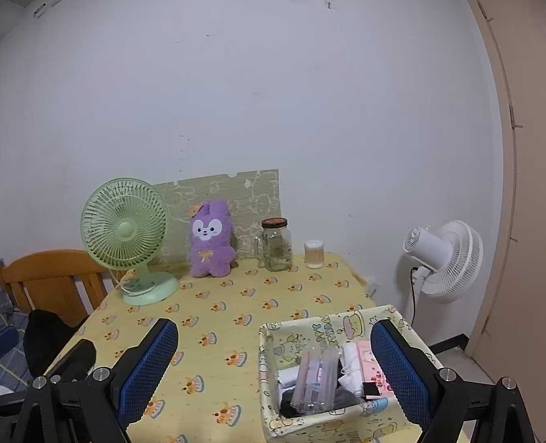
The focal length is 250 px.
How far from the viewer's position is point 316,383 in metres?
0.229

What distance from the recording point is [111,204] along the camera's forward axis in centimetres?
45.8

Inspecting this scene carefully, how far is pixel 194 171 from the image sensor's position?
0.727 metres

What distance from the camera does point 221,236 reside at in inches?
26.94

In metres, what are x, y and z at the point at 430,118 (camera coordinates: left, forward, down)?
(-0.575, 0.733, -0.400)

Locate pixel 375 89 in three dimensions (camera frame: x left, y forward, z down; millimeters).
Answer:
(-336, 704, -453)

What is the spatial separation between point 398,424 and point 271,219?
1.933 feet

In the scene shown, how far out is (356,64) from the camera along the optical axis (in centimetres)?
67.9

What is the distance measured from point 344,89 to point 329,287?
1.996 ft

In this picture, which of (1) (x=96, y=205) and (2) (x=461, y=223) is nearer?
(1) (x=96, y=205)

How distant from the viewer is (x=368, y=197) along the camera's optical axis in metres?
0.787

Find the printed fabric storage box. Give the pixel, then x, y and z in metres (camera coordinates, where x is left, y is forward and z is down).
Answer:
[318, 429], at (-0.040, 0.158, 0.178)

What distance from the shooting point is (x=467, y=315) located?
0.958m

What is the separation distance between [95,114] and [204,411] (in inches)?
35.53

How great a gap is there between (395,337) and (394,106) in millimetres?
860

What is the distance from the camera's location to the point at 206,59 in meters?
0.645

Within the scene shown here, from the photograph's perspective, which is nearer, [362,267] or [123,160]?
[123,160]

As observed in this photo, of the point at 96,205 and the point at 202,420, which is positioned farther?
the point at 96,205
